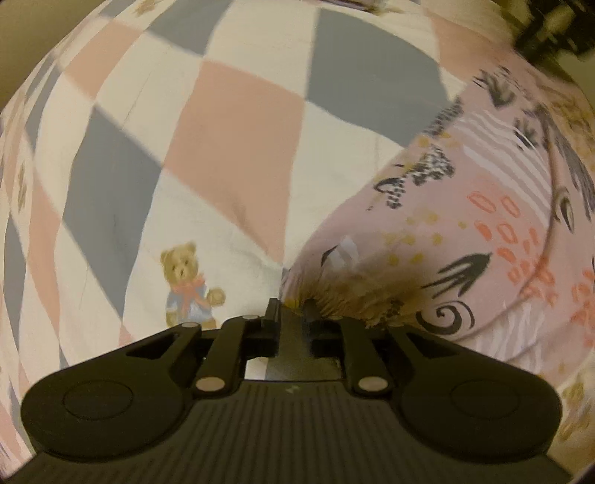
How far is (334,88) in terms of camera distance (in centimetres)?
21.5

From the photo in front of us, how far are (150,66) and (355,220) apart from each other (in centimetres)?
30.7

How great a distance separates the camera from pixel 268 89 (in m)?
0.23

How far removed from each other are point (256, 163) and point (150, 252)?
0.12m

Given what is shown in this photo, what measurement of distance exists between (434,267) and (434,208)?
0.04 metres

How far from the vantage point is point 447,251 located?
14.5 centimetres

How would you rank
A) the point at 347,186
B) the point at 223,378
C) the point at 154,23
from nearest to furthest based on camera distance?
the point at 223,378 → the point at 347,186 → the point at 154,23

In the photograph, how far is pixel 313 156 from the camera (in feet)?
0.68

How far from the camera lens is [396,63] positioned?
0.21m

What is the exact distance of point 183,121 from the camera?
23.8cm

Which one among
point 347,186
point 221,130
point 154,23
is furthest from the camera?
point 154,23

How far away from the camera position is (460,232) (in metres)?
0.14

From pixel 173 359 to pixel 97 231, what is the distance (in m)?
0.23

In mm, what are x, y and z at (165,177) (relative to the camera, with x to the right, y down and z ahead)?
(-116, -55, 229)

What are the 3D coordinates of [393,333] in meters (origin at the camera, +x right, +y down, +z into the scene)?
(0.033, 0.032, 0.084)

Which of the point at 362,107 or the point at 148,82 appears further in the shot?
the point at 148,82

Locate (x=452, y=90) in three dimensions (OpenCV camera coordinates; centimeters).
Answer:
(14.3, -13.2, 19.2)

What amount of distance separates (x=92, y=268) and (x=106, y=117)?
172 millimetres

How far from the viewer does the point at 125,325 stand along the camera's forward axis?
0.20m

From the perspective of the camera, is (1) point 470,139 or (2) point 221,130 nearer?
(1) point 470,139

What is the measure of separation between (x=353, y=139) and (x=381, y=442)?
202 millimetres

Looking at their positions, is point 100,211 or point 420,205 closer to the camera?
point 420,205

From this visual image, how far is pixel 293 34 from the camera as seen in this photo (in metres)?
0.23
